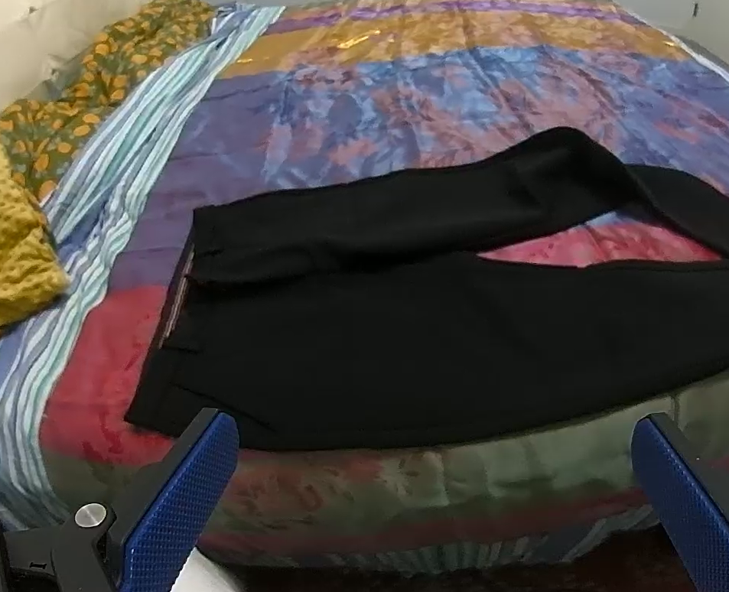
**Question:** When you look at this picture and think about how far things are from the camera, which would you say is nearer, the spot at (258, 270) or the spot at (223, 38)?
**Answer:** The spot at (258, 270) is closest.

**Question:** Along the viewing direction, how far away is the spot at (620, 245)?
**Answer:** The spot at (620, 245) sits about 492 mm away.

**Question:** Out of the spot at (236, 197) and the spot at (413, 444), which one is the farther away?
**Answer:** The spot at (236, 197) is farther.

